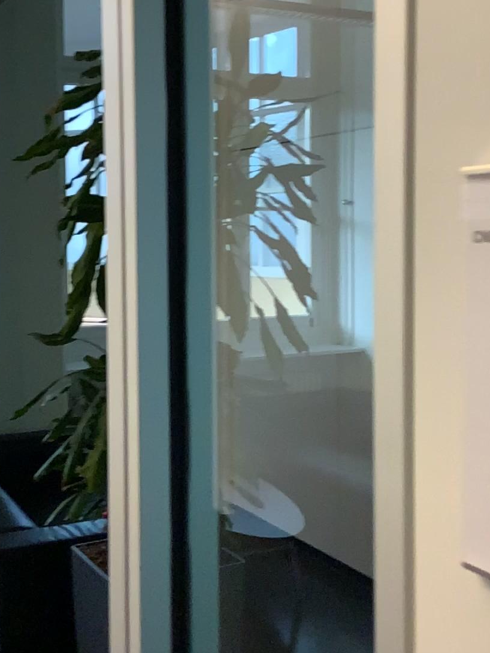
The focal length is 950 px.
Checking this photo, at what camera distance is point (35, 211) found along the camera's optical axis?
4.85m

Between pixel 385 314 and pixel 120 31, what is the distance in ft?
1.77

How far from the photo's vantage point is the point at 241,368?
2.57 metres

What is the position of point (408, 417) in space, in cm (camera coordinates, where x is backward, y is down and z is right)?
(-55, 5, 9)

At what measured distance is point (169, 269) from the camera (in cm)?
97

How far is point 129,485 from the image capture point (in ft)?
3.22

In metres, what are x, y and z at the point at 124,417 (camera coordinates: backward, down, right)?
(-0.98, 0.09, -0.12)

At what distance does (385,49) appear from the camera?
542 millimetres

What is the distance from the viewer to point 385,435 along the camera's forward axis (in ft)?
1.89

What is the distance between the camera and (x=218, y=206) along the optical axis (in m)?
2.72

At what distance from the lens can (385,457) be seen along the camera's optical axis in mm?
579

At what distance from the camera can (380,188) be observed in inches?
21.6

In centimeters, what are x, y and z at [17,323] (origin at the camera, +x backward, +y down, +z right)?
(-489, -2, -116)
